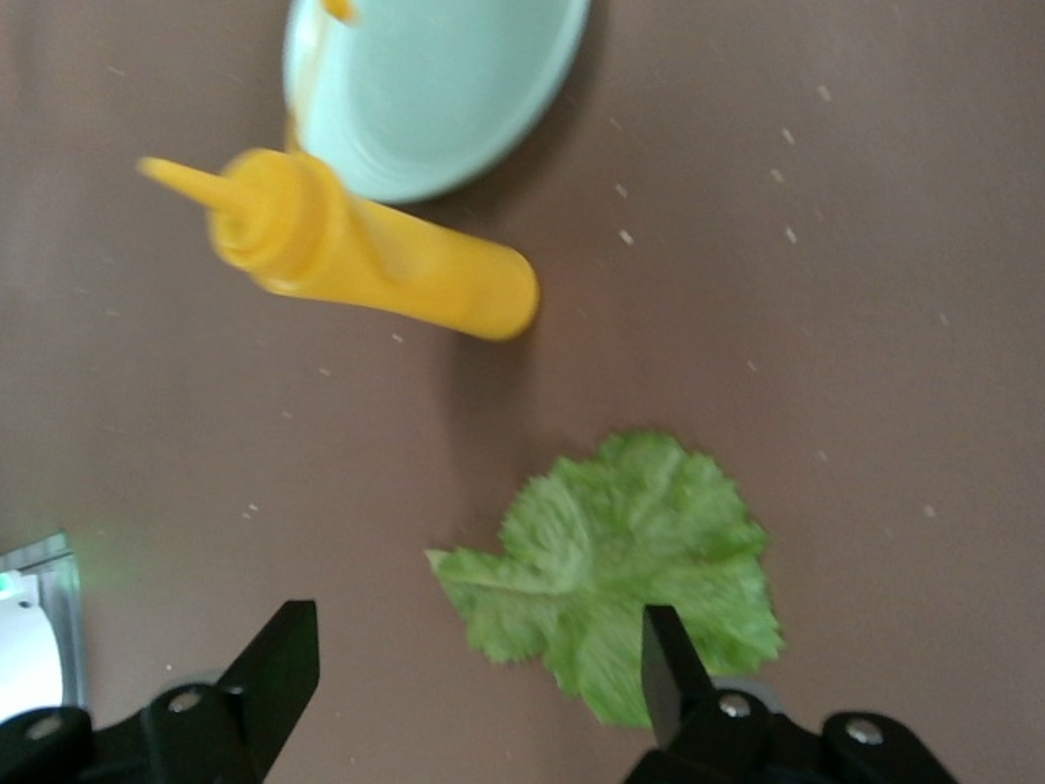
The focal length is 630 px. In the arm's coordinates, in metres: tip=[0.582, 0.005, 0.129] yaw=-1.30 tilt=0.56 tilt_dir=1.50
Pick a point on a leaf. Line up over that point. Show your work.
Leaf: pixel (626, 530)
Spot straight below the gripper: (646, 547)
Gap right in the picture ≈ -0.009 m
Gap up in the picture ≈ 0.007 m
Picture right, in the arm's axes = (cos(yaw), sin(yaw)) = (cos(-1.30), sin(-1.30)) = (0.267, -0.964)
Picture up, in the arm's axes = (-sin(yaw), cos(yaw)) = (0.964, 0.267)
Move = gap right × picture right + gap up × picture up = -0.009 × (0.267, -0.964) + 0.007 × (0.964, 0.267) = (0.004, 0.011) m
Goal = tip + move = (0.582, 0.005) + (0.004, 0.011) = (0.586, 0.016) m
Length of the move = √(0.004² + 0.011²) = 0.012 m
Lined up before moving (within 0.02 m)? 0.012 < 0.02, so yes
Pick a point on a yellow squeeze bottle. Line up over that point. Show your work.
Yellow squeeze bottle: pixel (311, 240)
Spot straight below the gripper: (646, 547)
Gap right in the picture ≈ -0.063 m
Gap up in the picture ≈ 0.111 m
Picture right, in the arm's axes = (cos(yaw), sin(yaw)) = (cos(-1.30), sin(-1.30)) = (0.267, -0.964)
Picture up, in the arm's axes = (-sin(yaw), cos(yaw)) = (0.964, 0.267)
Move = gap right × picture right + gap up × picture up = -0.063 × (0.267, -0.964) + 0.111 × (0.964, 0.267) = (0.090, 0.090) m
Goal = tip + move = (0.582, 0.005) + (0.090, 0.090) = (0.672, 0.095) m
Length of the move = √(0.090² + 0.090²) = 0.127 m
Lined up before moving (within 0.02 m)? 0.127 ≥ 0.02, so no
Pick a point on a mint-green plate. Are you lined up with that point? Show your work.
Mint-green plate: pixel (430, 89)
Spot straight below the gripper: (646, 547)
Gap right in the picture ≈ -0.120 m
Gap up in the picture ≈ 0.242 m
Picture right, in the arm's axes = (cos(yaw), sin(yaw)) = (cos(-1.30), sin(-1.30)) = (0.267, -0.964)
Picture up, in the arm's axes = (-sin(yaw), cos(yaw)) = (0.964, 0.267)
Move = gap right × picture right + gap up × picture up = -0.120 × (0.267, -0.964) + 0.242 × (0.964, 0.267) = (0.201, 0.180) m
Goal = tip + move = (0.582, 0.005) + (0.201, 0.180) = (0.783, 0.185) m
Length of the move = √(0.201² + 0.180²) = 0.270 m
Lined up (within 0.02 m)? 0.270 ≥ 0.02, so no
